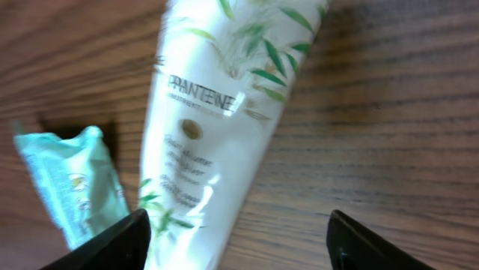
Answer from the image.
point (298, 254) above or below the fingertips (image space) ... below
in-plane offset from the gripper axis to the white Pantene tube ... left: 0 centimeters / up: 6 centimeters
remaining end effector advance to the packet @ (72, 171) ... 6 centimeters
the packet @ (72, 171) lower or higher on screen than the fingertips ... higher
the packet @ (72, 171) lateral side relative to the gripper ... left
